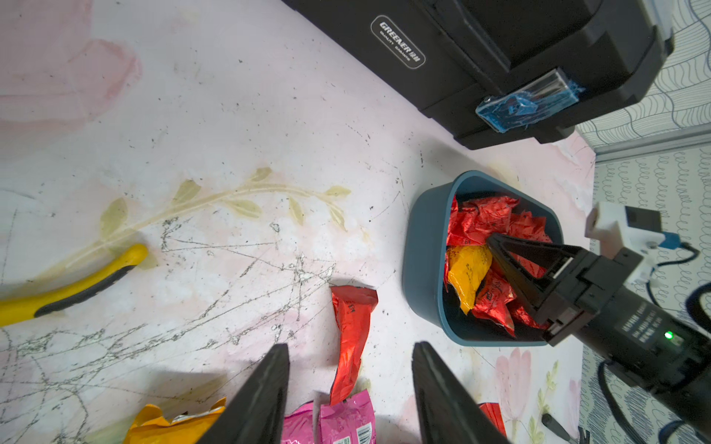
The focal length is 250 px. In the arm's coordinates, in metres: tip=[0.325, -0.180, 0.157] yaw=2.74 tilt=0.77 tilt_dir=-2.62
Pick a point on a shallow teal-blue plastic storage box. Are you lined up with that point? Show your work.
Shallow teal-blue plastic storage box: at (438, 309)
Where the gripper would land, going straight down: (269, 296)
Gap right in the picture ≈ 0.136 m
Gap up in the picture ≈ -0.013 m
Picture right, in the arm's axes = (cos(yaw), sin(yaw)) = (cos(2.74), sin(2.74)) = (-0.920, 0.391)
Picture up, in the arm's axes = (-sin(yaw), cos(yaw)) = (-0.391, -0.920)
Move = gap right · picture right + gap up · picture up = 0.136 · (-0.920, 0.391) + (-0.013) · (-0.391, -0.920) = (-0.120, 0.065) m
Target = tip + move = (0.325, -0.180) + (-0.120, 0.065) = (0.205, -0.115) m
Length of the move = √((-0.120)² + 0.065²) = 0.136 m
Lined up (within 0.02 m)? 0.136 ≥ 0.02, so no
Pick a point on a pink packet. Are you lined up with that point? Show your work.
Pink packet: at (346, 426)
Where the gripper would land, going straight down: (269, 296)
Gap right in the picture ≈ 0.068 m
Gap up in the picture ≈ -0.109 m
Picture right, in the arm's axes = (cos(yaw), sin(yaw)) = (cos(2.74), sin(2.74)) = (-0.920, 0.391)
Picture up, in the arm's axes = (-sin(yaw), cos(yaw)) = (-0.391, -0.920)
Move = gap right · picture right + gap up · picture up = 0.068 · (-0.920, 0.391) + (-0.109) · (-0.391, -0.920) = (-0.020, 0.127) m
Target = tip + move = (0.325, -0.180) + (-0.020, 0.127) = (0.305, -0.053) m
Length of the move = √((-0.020)² + 0.127²) = 0.129 m
Lined up (within 0.02 m)? 0.129 ≥ 0.02, so no
